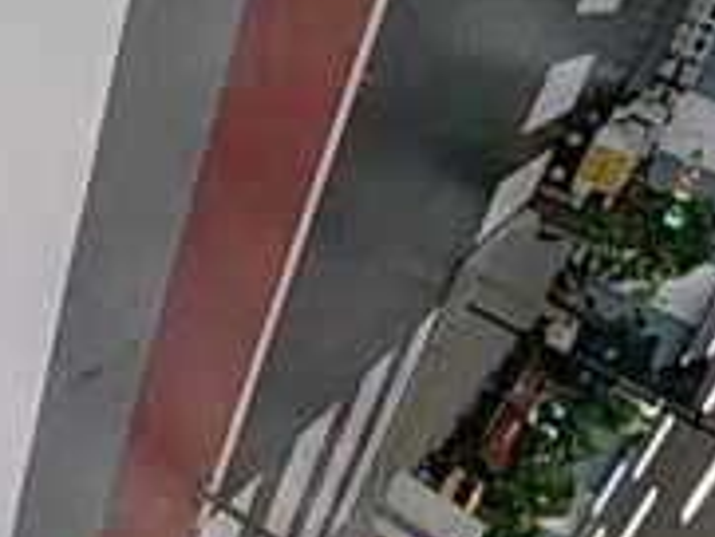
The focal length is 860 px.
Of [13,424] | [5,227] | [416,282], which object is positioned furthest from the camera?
[416,282]

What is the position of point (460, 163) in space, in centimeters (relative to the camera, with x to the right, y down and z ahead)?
(59.7, -63.3, 525.7)

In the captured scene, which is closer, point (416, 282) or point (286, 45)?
point (286, 45)

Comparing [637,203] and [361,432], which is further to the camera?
[637,203]

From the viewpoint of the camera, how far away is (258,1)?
2.144 meters

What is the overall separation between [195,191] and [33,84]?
1.982 meters

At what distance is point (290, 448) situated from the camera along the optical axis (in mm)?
4655

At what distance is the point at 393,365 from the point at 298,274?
2.879 meters

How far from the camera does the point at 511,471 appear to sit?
36.591ft

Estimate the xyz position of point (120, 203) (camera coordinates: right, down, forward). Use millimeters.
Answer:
(-566, -155, 1982)

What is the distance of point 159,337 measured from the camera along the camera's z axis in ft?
8.280

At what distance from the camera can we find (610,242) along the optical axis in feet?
28.593

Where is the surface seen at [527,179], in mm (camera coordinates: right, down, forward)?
(1519, -819, 8074)

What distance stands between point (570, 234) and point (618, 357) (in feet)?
7.467

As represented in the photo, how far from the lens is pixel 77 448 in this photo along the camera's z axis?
2371mm

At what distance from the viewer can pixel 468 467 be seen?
10.525m

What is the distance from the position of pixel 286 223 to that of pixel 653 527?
796.5cm

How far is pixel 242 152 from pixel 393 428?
5251 mm

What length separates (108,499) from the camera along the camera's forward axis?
2742 millimetres

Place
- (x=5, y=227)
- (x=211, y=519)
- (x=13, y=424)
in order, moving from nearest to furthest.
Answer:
(x=5, y=227) < (x=13, y=424) < (x=211, y=519)

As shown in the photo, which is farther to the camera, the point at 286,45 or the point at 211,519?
the point at 211,519

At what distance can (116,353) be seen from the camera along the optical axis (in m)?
2.326

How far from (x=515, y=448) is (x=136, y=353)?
10.231 meters
